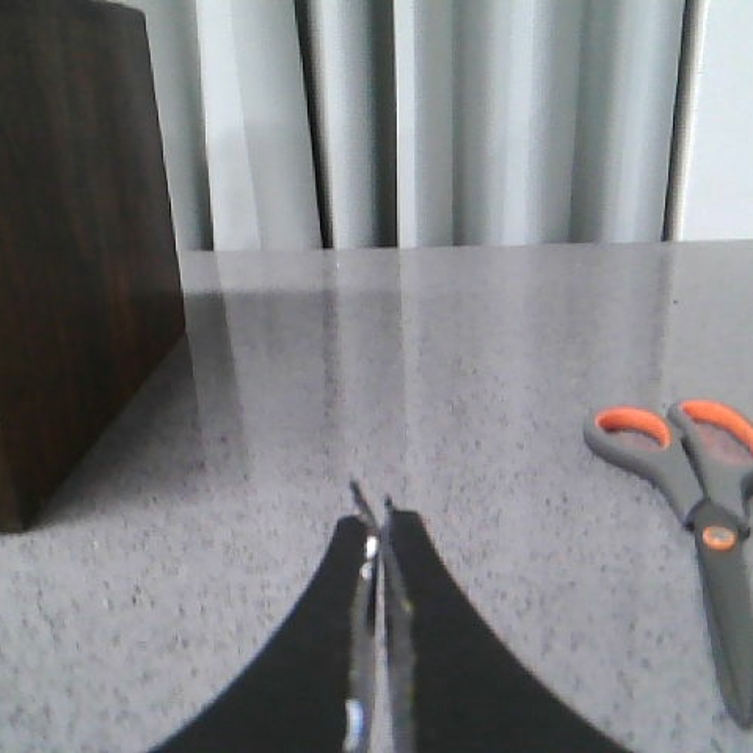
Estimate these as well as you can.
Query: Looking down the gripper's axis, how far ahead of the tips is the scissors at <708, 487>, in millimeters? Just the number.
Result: 172
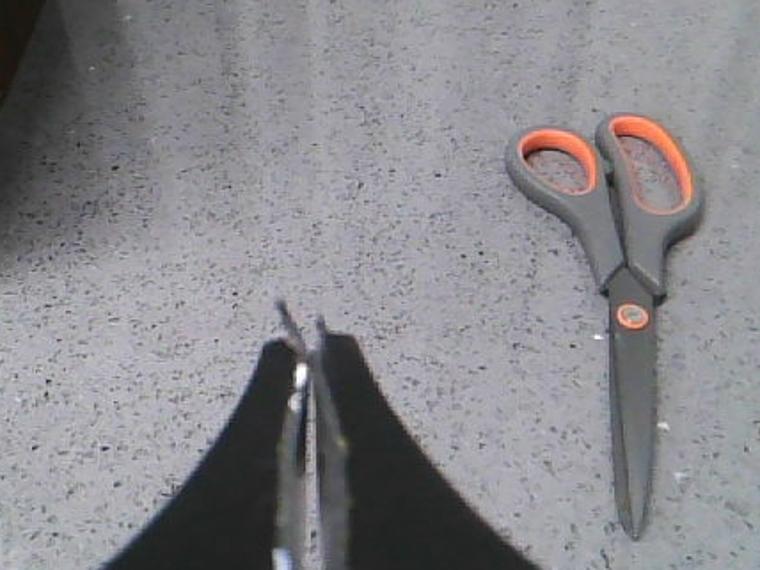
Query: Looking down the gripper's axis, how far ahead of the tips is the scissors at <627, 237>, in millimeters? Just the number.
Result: 210
